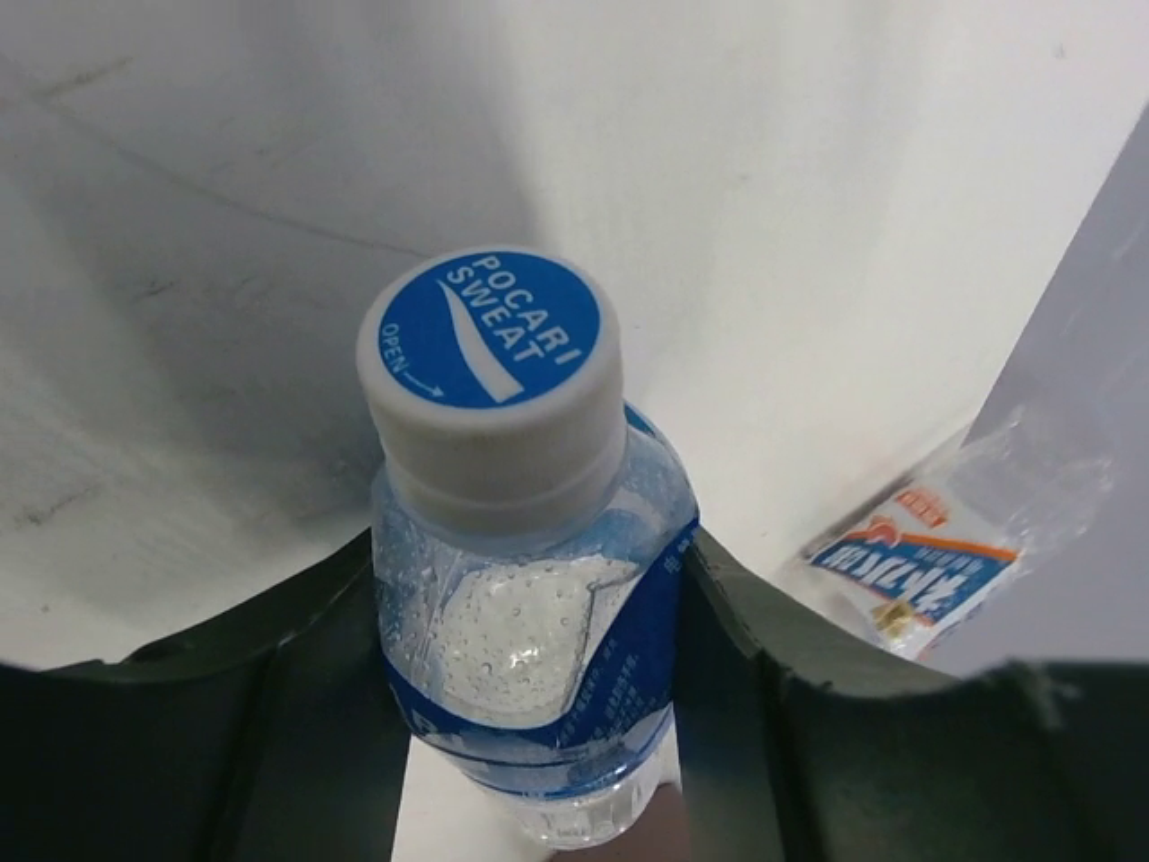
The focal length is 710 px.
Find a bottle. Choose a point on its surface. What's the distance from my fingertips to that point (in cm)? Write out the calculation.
Where the fingertips would meet: pixel (546, 520), depth ≈ 14.9 cm
Bottle: pixel (532, 528), depth ≈ 9.2 cm
Forward = object depth − fingertip depth = 9.2 − 14.9 = -5.7 cm
Right of the fingertips ≈ 0.0 cm
Down from the fingertips ≈ -0.6 cm
Total distance = √(forward² + right² + down²) = √((-5.7)² + 0.0² + (-0.6)²) = 5.7 cm
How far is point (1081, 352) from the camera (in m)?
0.306
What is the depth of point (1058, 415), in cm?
33.2
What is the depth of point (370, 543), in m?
0.116
